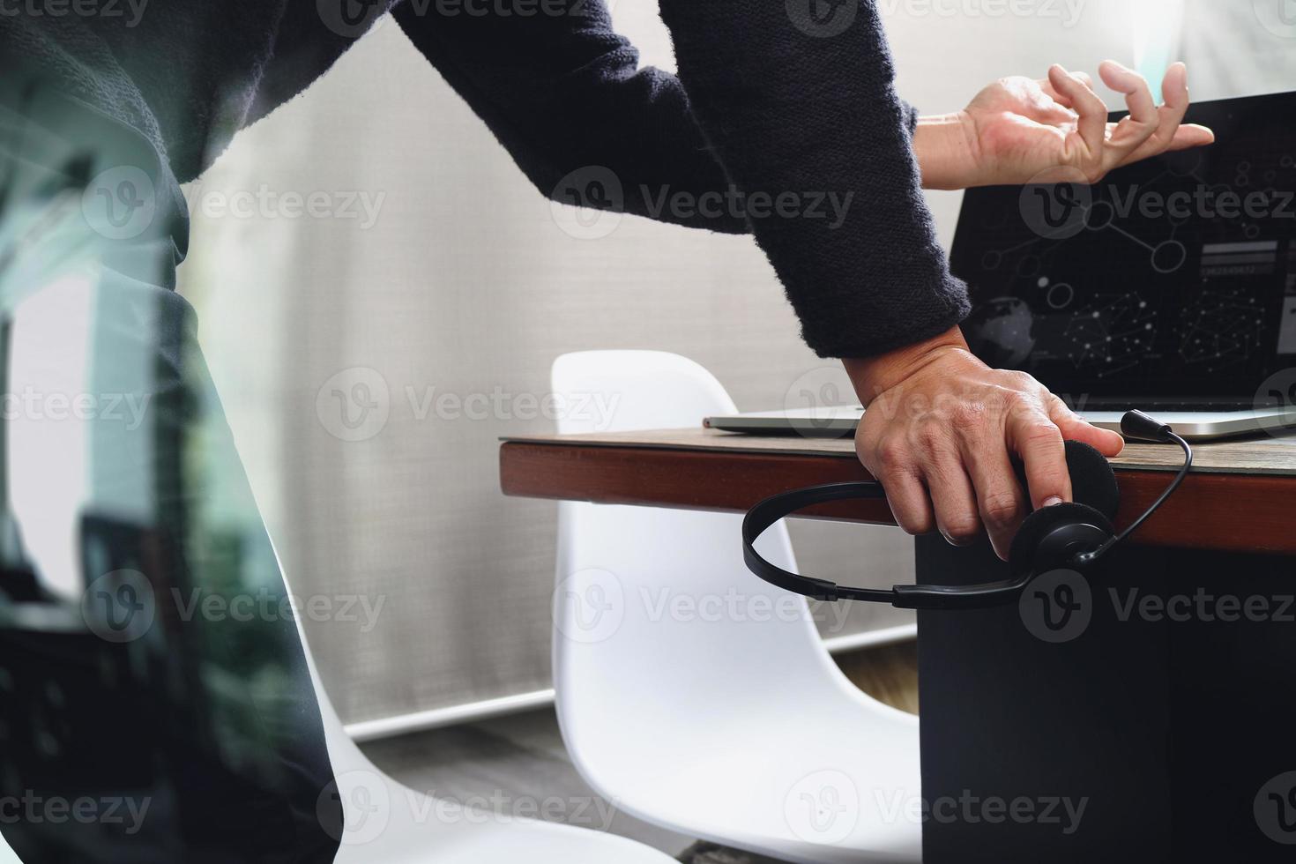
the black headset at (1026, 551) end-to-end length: 0.20 m
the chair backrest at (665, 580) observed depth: 1.69 m
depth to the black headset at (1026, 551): 0.73 m
